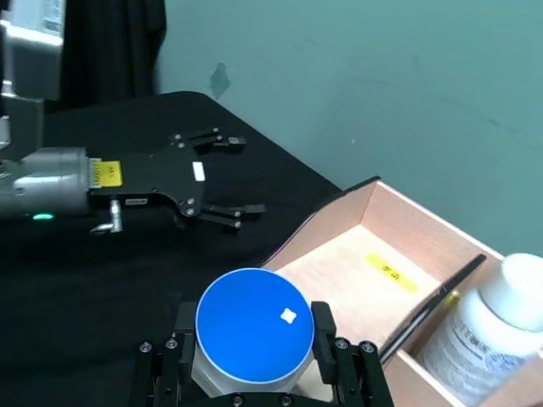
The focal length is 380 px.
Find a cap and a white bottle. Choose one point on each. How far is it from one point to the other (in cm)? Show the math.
Cap: pixel (512, 295), depth ≈ 19.1 cm
White bottle: pixel (491, 335), depth ≈ 20.3 cm
Offset in the image plane ≈ 2.5 cm
Depth offset = 20.3 − 19.1 = 1.2 cm
Straight-line distance = √(offset in the image plane² + depth offset²) = √(2.5² + 1.2²) = 2.8 cm
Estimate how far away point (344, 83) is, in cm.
52.3
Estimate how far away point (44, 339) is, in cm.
33.8
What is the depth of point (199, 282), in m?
0.407
